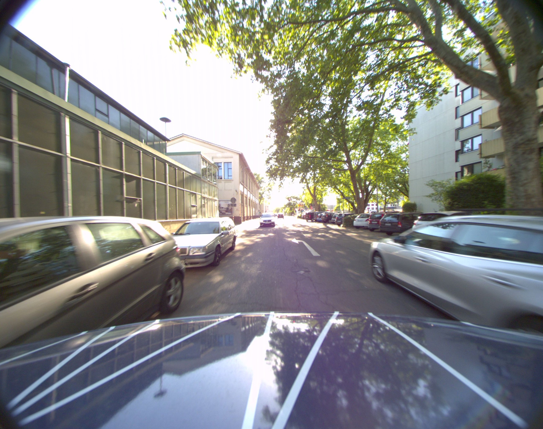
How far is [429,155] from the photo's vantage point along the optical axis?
1099 inches

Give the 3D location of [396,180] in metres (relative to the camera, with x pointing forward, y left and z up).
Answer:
(46.31, -30.03, 8.80)

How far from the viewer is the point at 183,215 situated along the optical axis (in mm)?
12174

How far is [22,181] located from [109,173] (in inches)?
95.5

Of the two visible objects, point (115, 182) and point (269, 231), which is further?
point (269, 231)

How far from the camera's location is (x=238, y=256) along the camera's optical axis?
755 centimetres

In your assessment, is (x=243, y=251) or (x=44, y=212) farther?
(x=243, y=251)

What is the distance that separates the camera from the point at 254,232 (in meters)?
16.9

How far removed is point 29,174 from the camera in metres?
4.48

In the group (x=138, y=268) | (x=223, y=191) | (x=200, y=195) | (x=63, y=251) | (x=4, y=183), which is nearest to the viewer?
(x=63, y=251)

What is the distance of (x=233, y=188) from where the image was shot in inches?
1194

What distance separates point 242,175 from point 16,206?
31.5 meters

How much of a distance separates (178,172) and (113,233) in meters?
10.2

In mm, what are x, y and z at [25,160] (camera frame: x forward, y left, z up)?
(4450, 5766, 1308)

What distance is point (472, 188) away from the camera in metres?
13.3

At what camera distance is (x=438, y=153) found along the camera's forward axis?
87.6ft

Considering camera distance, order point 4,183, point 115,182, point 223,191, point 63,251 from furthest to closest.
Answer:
point 223,191 → point 115,182 → point 4,183 → point 63,251

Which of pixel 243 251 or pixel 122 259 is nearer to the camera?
pixel 122 259

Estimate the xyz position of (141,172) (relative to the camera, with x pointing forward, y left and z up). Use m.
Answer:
(8.42, 5.77, 1.95)

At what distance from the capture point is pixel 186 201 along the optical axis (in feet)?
41.1

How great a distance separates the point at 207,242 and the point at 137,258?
10.4 ft

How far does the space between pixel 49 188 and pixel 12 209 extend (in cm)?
90

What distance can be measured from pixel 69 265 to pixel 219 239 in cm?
471
